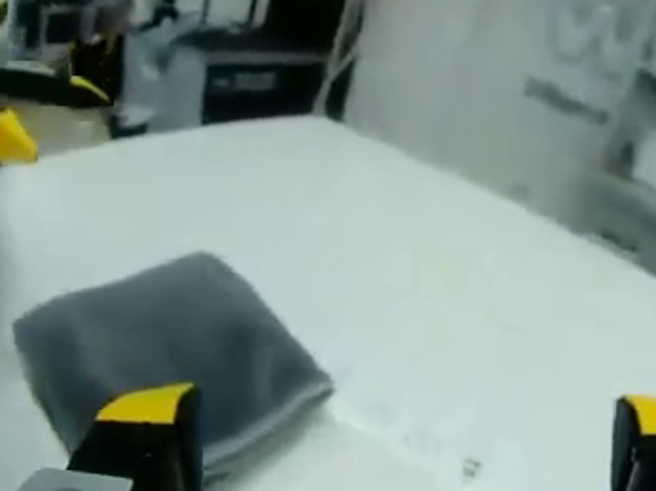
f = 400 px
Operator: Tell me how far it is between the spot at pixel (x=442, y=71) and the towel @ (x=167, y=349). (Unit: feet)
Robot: 8.0 feet
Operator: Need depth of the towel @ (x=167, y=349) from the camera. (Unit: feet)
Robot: 0.8 feet
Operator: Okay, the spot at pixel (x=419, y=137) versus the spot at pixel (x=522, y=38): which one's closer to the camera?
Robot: The spot at pixel (x=522, y=38)
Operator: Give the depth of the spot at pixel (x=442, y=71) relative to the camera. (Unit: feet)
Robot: 7.4 feet
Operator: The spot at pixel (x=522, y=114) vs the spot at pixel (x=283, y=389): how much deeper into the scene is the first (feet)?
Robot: 6.2 feet
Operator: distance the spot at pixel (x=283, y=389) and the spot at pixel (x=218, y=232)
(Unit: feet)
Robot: 0.9 feet
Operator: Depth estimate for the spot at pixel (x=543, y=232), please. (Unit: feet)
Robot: 2.1 feet
